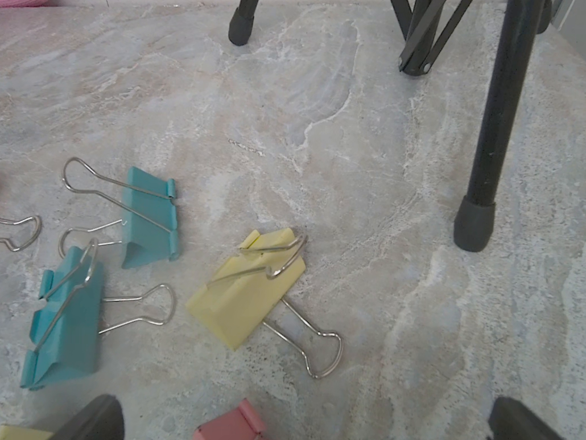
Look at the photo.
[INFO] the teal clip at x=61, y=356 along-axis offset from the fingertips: 4.4 centimetres
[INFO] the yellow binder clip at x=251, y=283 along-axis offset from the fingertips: 6.9 centimetres
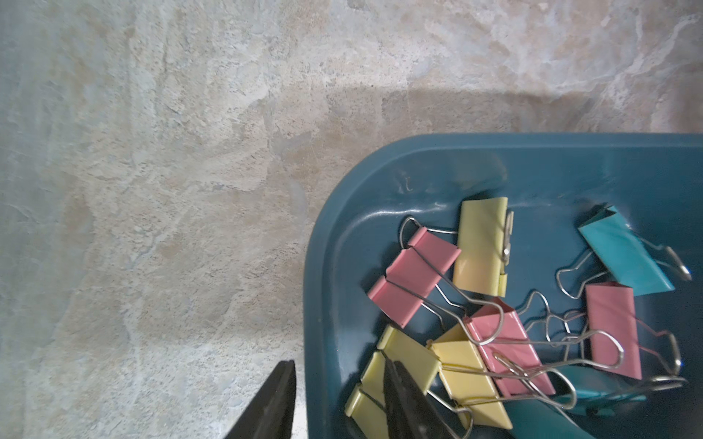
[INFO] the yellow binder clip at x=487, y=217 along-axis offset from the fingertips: 5.7 centimetres
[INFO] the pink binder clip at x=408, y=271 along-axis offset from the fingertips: 4.6 centimetres
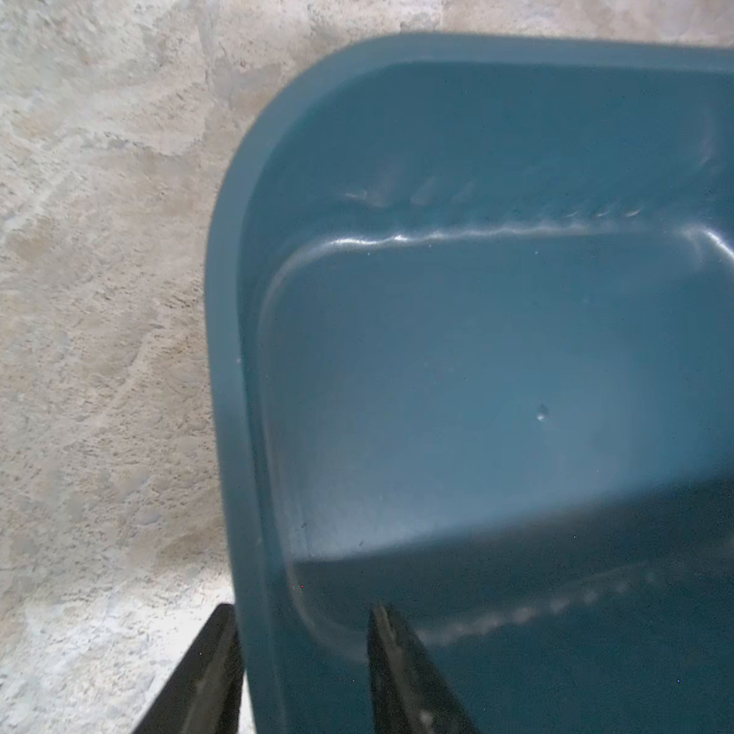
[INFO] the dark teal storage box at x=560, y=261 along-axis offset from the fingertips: 8.7 centimetres
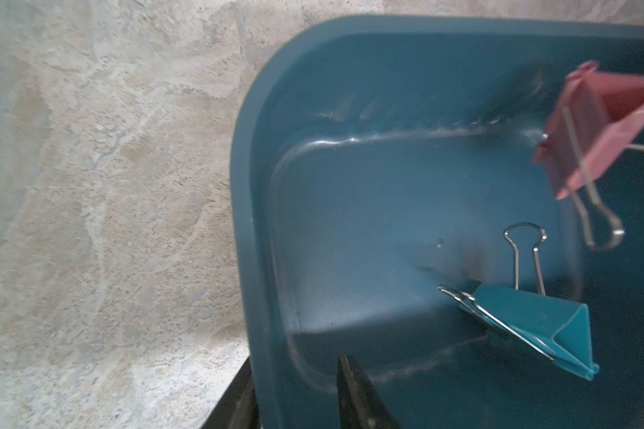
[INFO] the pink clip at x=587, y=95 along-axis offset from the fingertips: 5.5 centimetres
